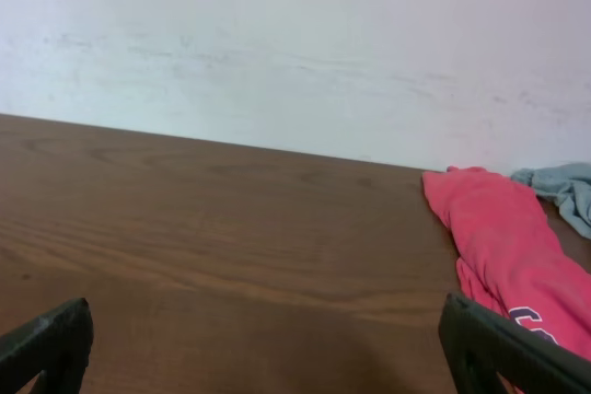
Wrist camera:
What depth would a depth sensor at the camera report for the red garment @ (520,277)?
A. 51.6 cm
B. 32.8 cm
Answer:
B. 32.8 cm
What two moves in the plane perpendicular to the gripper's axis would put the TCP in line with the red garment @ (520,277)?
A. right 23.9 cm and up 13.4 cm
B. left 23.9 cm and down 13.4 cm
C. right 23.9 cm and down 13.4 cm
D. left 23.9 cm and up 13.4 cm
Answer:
C. right 23.9 cm and down 13.4 cm
